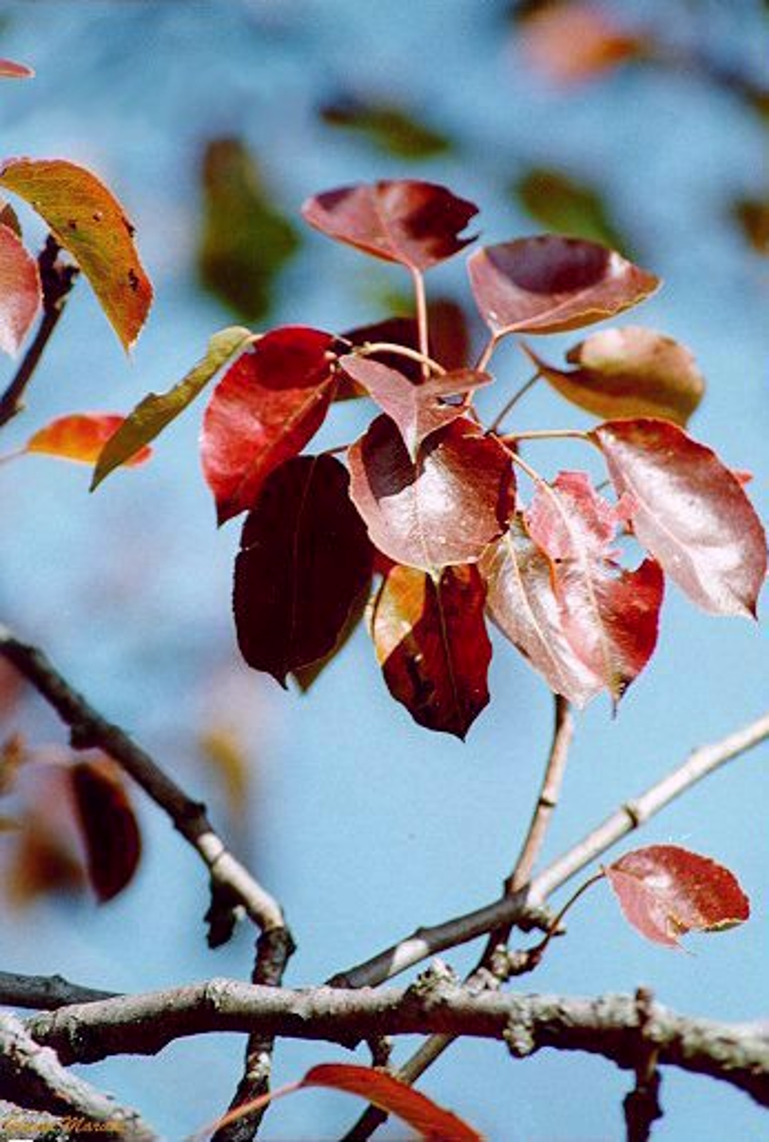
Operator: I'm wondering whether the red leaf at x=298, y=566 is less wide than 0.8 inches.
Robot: nope
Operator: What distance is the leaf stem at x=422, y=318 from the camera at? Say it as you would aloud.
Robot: twenty-five inches
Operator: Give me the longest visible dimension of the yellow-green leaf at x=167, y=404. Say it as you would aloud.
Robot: two inches
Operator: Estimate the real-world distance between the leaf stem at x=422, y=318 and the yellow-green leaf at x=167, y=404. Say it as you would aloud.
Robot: four inches
